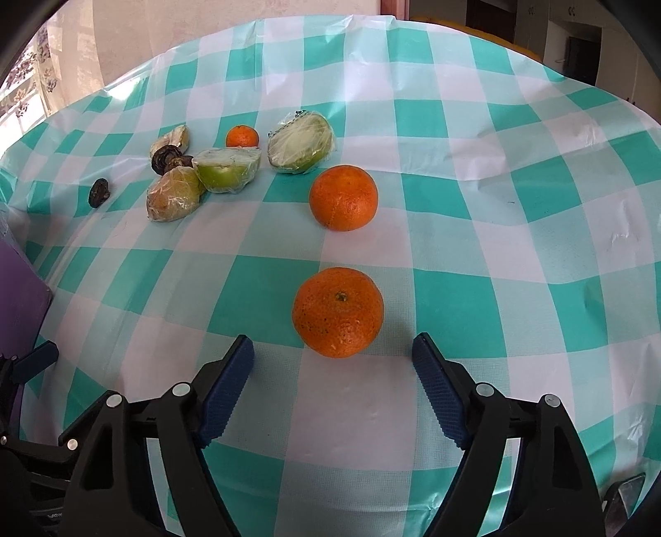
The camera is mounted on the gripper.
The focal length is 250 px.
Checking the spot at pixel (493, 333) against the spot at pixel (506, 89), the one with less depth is the spot at pixel (493, 333).
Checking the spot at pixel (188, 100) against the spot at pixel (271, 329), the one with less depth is the spot at pixel (271, 329).
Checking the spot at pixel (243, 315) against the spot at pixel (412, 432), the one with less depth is the spot at pixel (412, 432).
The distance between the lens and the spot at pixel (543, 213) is 0.154 meters.
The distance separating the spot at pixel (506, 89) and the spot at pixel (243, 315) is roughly 0.369 meters.
